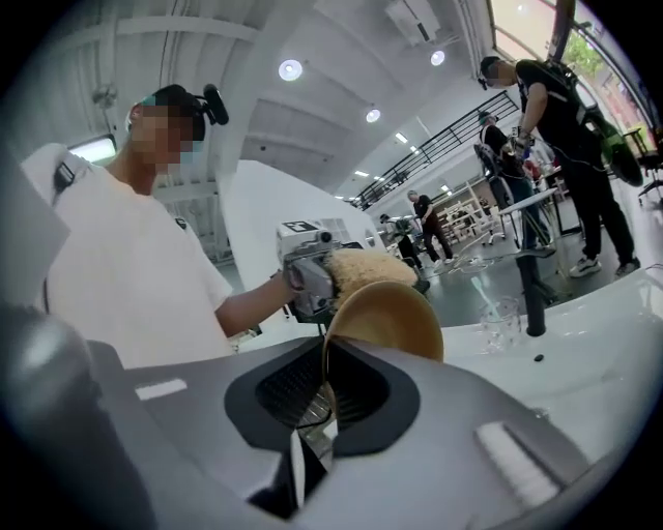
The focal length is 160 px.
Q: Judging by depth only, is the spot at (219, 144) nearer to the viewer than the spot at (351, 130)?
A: yes
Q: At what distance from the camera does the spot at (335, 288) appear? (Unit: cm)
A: 15 centimetres
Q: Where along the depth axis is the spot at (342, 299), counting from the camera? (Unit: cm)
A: 14 centimetres
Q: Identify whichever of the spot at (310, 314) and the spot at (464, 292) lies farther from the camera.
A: the spot at (464, 292)
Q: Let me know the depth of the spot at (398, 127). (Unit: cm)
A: 479 centimetres
